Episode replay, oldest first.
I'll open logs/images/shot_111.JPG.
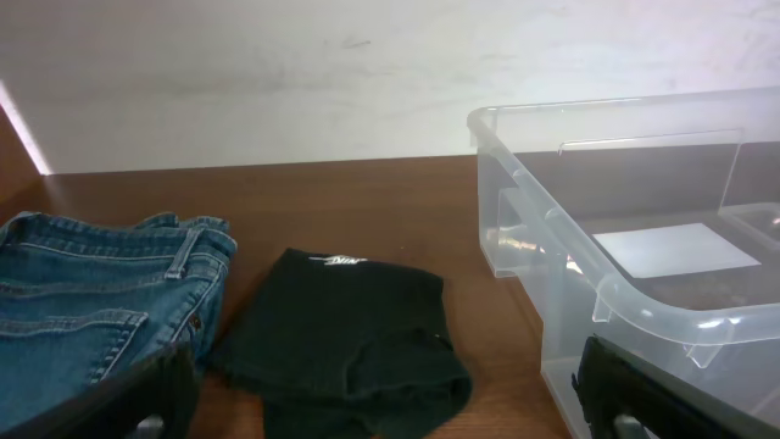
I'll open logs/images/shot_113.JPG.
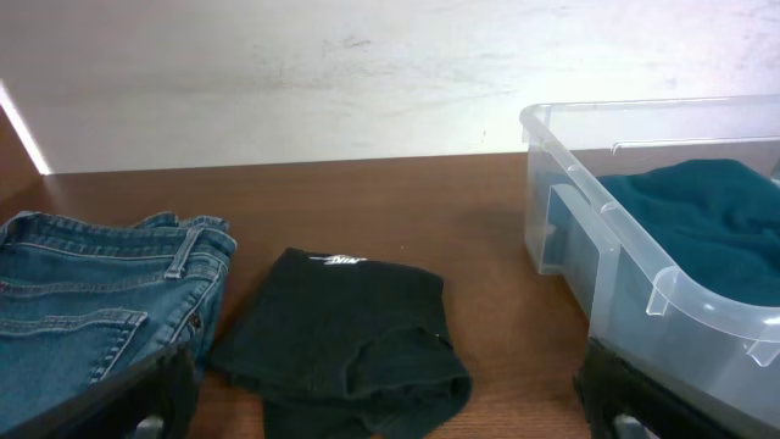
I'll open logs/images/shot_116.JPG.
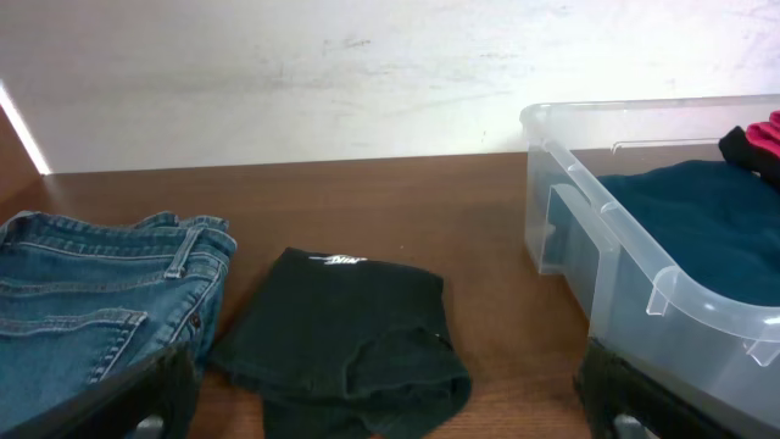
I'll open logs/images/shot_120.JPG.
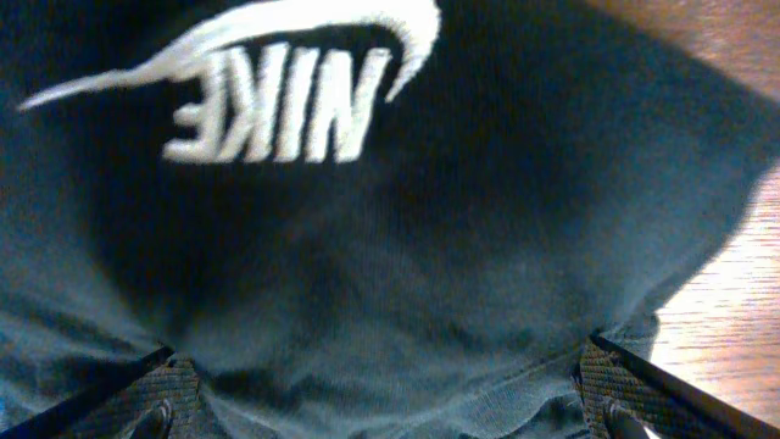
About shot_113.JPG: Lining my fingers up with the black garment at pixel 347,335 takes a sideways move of 3 centimetres to the left.
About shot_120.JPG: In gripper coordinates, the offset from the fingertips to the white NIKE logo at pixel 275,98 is 2 centimetres to the left, 6 centimetres up and 2 centimetres forward.
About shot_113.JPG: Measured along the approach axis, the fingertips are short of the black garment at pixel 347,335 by 14 centimetres.
